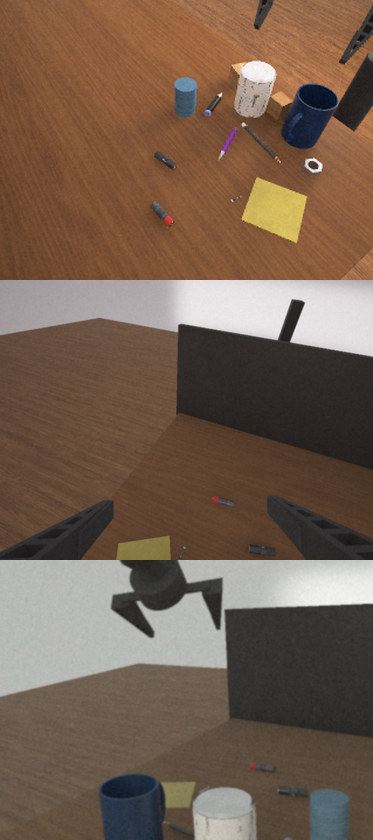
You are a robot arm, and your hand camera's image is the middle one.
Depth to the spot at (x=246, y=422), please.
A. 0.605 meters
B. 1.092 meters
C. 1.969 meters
A. 0.605 meters
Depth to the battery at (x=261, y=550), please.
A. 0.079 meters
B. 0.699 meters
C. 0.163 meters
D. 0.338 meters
D. 0.338 meters
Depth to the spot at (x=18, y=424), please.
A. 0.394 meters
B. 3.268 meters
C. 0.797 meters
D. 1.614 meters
D. 1.614 meters
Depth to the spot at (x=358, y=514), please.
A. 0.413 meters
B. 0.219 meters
A. 0.413 meters
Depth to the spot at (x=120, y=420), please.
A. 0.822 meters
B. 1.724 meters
B. 1.724 meters
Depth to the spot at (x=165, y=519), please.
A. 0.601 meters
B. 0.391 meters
B. 0.391 meters
